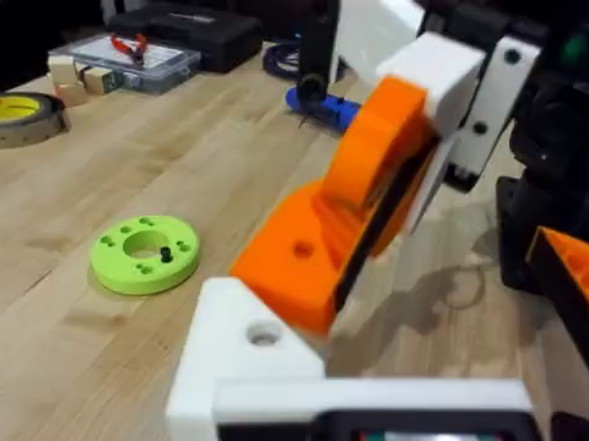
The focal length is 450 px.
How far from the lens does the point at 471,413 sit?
111 millimetres

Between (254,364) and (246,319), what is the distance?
22 mm

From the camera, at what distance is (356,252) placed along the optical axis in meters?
0.167

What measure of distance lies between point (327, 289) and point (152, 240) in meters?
0.307

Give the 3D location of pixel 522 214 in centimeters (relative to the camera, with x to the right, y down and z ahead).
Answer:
(22.6, -0.6, 42.9)

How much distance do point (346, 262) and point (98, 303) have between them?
0.276 meters

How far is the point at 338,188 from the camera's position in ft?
0.558

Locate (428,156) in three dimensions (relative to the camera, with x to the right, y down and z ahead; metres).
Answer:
(0.066, -0.031, 0.214)

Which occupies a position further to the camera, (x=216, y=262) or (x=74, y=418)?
(x=216, y=262)

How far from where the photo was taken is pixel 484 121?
0.733ft

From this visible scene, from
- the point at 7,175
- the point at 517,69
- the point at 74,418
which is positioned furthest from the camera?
the point at 7,175

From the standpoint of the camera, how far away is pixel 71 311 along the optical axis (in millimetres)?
359

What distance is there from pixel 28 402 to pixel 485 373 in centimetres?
31.8

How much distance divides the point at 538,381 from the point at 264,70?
67.4cm

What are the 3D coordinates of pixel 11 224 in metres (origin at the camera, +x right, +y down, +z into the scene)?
(-0.265, 0.004, 0.440)

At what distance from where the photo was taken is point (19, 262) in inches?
15.74

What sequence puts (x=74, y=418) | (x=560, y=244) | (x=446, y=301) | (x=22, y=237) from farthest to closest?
(x=22, y=237)
(x=446, y=301)
(x=74, y=418)
(x=560, y=244)

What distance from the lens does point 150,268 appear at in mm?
379

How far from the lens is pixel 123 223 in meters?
0.417

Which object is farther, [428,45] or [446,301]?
[446,301]

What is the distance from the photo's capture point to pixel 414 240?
45.2 centimetres

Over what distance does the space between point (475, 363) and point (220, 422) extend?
0.271 meters

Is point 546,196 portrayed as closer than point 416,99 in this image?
No
